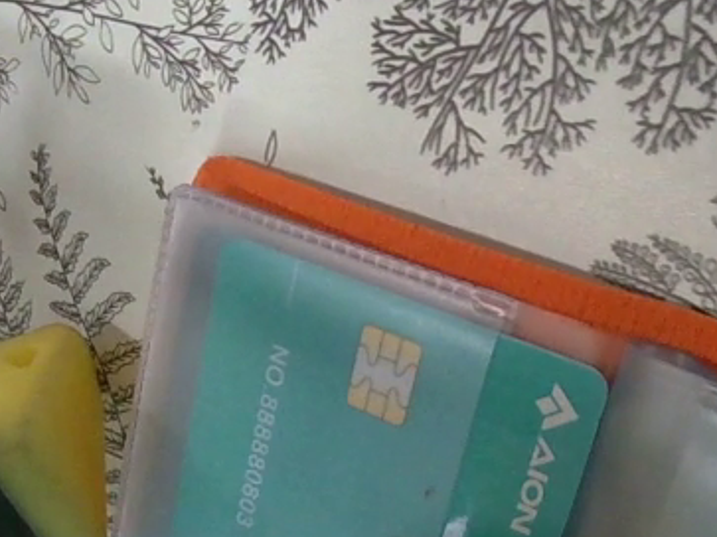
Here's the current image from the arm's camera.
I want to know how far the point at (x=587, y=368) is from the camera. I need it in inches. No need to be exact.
Looks like 3 inches.

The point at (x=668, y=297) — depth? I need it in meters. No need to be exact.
It's 0.08 meters away.

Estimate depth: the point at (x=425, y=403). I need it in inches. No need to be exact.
Close to 4 inches.

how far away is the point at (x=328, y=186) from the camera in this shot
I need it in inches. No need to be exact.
About 4 inches from the camera.

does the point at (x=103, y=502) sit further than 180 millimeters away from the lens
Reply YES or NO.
NO.

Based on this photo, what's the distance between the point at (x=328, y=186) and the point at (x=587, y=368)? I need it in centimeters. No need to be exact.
5 centimeters or so.

